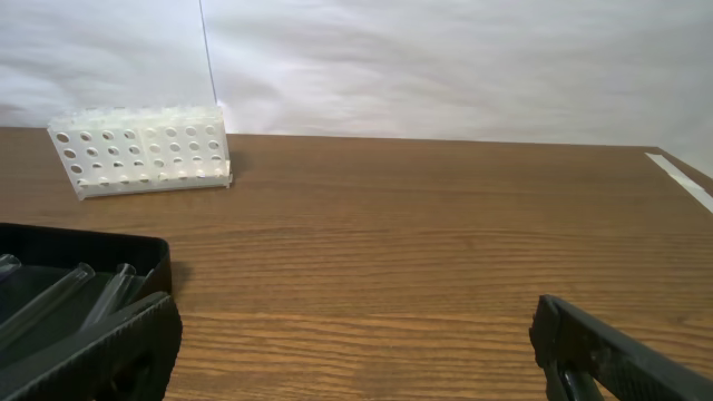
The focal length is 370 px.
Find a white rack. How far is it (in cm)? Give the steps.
Pixel: (139, 149)
Edge pixels: (59, 156), (227, 142)
Span in the image = √((227 − 59)² + (156 − 142)²) = 169 px
Actual span ≈ 18.9 cm
Depth = focal length × actual span / span in the image = 370 × 18.9 / 169 = 41.4 cm
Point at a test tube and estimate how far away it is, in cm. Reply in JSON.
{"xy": [26, 318], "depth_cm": 29.0}
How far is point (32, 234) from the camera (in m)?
0.331
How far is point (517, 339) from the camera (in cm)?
29.9
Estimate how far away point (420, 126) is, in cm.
62.1
